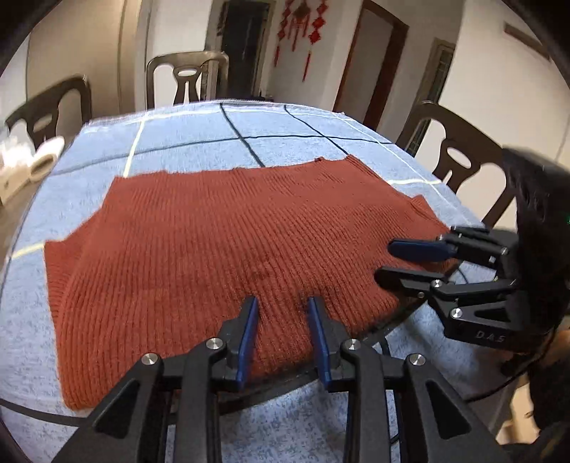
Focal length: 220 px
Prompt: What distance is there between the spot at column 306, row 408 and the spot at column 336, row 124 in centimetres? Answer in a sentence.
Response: The spot at column 306, row 408 and the spot at column 336, row 124 sit about 53.4 cm from each other.

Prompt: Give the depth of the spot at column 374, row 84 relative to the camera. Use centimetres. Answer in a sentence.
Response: The spot at column 374, row 84 appears at a camera distance of 225.0 cm.

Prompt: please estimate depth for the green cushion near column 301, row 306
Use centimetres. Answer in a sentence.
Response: I can't see the green cushion here.

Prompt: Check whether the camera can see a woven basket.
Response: no

